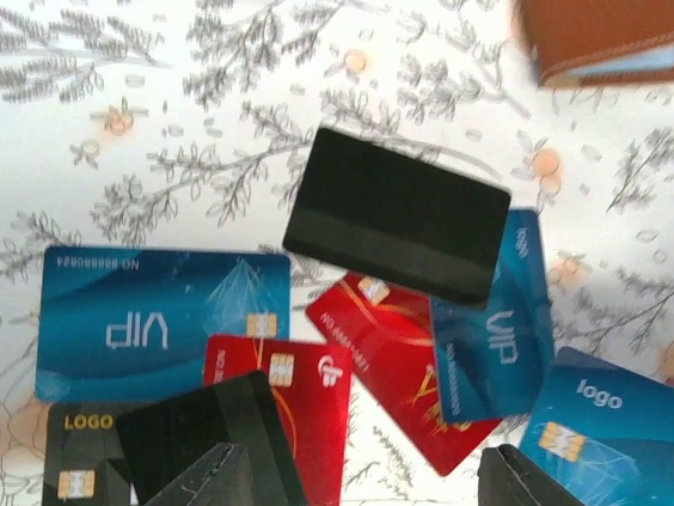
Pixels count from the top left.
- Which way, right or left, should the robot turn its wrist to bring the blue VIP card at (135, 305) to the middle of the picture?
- left
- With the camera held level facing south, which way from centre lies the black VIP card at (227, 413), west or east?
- east
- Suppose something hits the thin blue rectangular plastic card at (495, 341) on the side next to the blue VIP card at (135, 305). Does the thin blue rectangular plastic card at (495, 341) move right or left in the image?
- right
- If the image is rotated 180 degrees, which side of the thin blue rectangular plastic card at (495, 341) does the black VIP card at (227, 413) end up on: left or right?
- right
